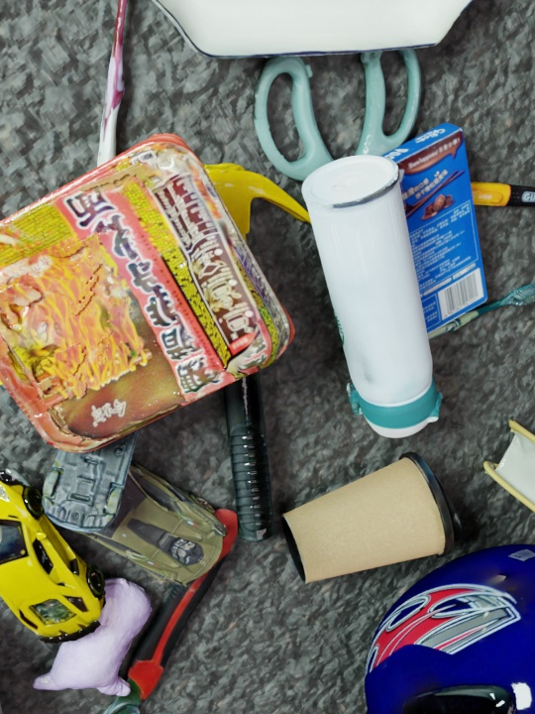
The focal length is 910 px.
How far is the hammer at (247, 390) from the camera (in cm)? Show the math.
Opposite edges: (235, 164), (264, 540)
Physical span parallel to the image plane ≈ 28.6 cm
Apparent span = √((264 - 235)² + (540 - 164)²) = 377 px
Distance = focal length · physical span / apparent span = 910 · 28.6 / 377 = 69.0 cm
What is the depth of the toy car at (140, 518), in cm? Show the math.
Opposite edges: (73, 531), (227, 531)
Physical span parallel to the image plane ≈ 11.8 cm
Apparent span = 227 - 73 = 154 px
Distance = focal length · physical span / apparent span = 910 · 11.8 / 154 = 69.7 cm
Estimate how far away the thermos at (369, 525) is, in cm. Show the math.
Opposite edges: (296, 568), (445, 495)
Physical span parallel to the image plane ≈ 14.0 cm
Apparent span = √((445 - 296)² + (568 - 495)²) = 166 px
Distance = focal length · physical span / apparent span = 910 · 14.0 / 166 = 76.7 cm
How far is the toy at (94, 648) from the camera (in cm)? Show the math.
Opposite edges: (132, 582), (55, 690)
Physical span parallel to the image plane ≈ 10.7 cm
Apparent span = √((132 - 55)² + (690 - 582)²) = 133 px
Distance = focal length · physical span / apparent span = 910 · 10.7 / 133 = 73.2 cm
